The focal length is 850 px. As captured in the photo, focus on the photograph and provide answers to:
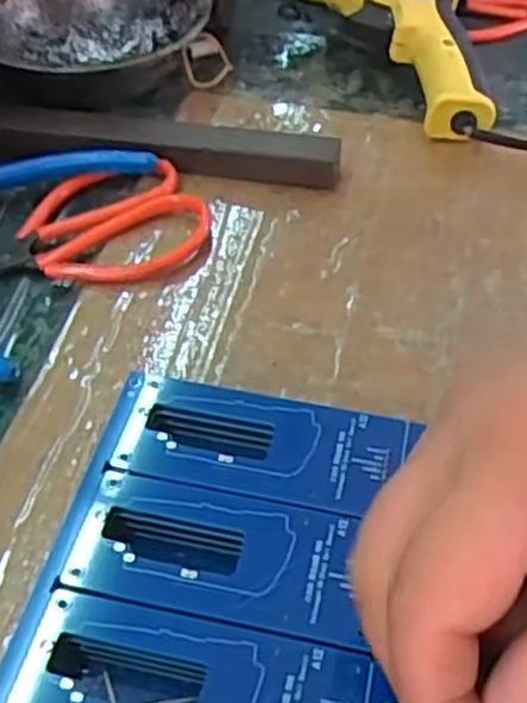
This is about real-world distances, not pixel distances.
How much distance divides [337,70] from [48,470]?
285mm

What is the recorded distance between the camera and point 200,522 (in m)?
0.26

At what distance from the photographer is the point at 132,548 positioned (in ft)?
0.82

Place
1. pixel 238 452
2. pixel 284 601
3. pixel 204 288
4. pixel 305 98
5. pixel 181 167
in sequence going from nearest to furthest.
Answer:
pixel 284 601
pixel 238 452
pixel 204 288
pixel 181 167
pixel 305 98

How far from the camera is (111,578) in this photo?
0.796 feet

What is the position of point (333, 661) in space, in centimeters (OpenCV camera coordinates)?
(1.9, 8.3, 22.6)

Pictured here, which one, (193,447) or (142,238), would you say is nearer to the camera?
(193,447)

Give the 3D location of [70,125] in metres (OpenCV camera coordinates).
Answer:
(-0.090, -0.106, 0.401)

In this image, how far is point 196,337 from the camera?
330mm

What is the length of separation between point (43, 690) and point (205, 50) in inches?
14.03

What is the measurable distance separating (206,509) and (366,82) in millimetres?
290

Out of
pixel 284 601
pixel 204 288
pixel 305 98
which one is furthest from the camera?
pixel 305 98

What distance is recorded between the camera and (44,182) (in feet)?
1.28

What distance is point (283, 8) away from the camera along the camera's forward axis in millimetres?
509

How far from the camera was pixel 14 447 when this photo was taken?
297mm

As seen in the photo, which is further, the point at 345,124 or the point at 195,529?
the point at 345,124

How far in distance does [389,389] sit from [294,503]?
0.242 ft

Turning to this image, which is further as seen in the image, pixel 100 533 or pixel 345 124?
pixel 345 124

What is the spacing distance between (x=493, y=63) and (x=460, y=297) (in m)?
0.20

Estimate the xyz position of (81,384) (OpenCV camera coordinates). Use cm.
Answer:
(-6.7, 1.2, 31.3)

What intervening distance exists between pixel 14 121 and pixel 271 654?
28.9cm

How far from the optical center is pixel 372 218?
380mm

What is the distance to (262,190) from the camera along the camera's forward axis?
0.39 metres
